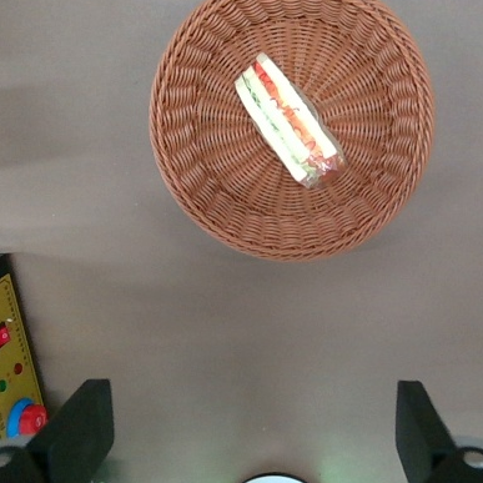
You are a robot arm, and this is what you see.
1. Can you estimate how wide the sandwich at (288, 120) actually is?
5.3 centimetres
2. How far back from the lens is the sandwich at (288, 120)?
45.7 centimetres
